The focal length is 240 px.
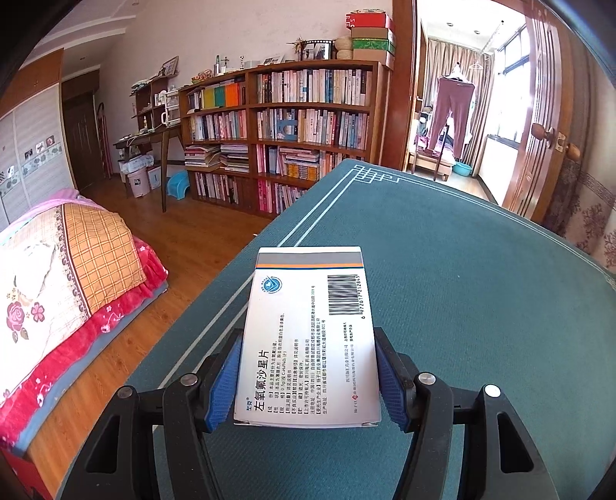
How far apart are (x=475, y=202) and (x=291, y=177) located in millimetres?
1321

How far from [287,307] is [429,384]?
0.076m

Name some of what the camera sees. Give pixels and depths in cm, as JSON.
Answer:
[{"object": "medicine box", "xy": [308, 339], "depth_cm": 10.8}, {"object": "green counter", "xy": [462, 269], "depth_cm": 21.2}]

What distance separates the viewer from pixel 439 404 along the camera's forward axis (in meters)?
0.061

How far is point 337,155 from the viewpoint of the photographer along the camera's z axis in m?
1.253

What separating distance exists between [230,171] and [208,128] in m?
0.461

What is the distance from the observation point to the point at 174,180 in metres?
1.983

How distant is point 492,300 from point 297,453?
214mm

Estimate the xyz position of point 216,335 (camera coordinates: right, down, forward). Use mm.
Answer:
(-68, 47, 160)

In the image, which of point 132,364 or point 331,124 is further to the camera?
point 331,124

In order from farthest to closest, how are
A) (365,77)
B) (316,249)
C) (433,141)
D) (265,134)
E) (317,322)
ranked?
(433,141), (265,134), (365,77), (316,249), (317,322)

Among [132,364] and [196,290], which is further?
[196,290]

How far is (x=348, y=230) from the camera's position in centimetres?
25.4

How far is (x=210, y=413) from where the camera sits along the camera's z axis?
6.4 centimetres

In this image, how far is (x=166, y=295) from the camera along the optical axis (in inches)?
43.66

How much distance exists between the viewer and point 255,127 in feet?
4.420

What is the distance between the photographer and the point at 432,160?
262.7cm

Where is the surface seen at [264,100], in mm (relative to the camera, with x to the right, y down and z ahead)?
(-295, -1093, 1221)
